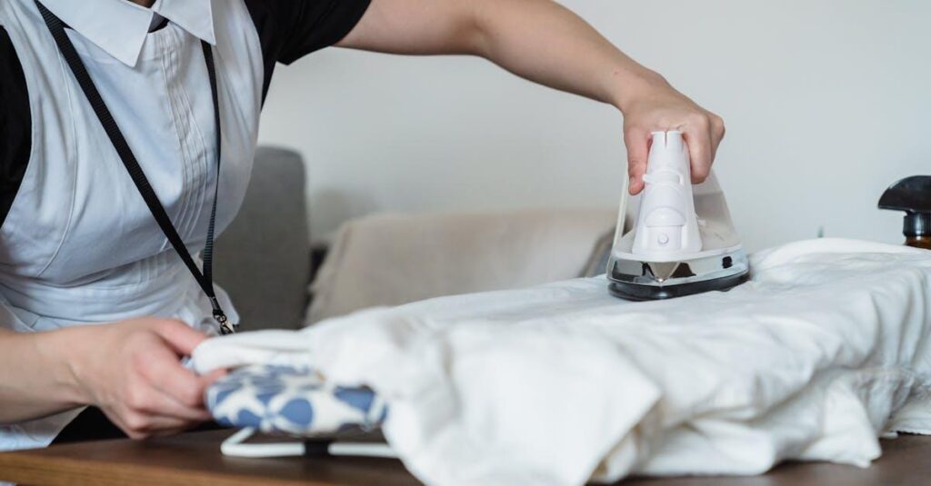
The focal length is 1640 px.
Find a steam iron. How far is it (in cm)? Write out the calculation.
Pixel: (675, 232)
Opposite edges: (675, 132), (675, 295)
Span in the image = 295 - 132 = 163 px
Physical span: about 18.0 cm
Depth = focal length * physical span / span in the image = 1640 * 18.0 / 163 = 181.1 cm
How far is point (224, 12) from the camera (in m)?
2.132
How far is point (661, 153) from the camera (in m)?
1.820
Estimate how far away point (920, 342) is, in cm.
160.5
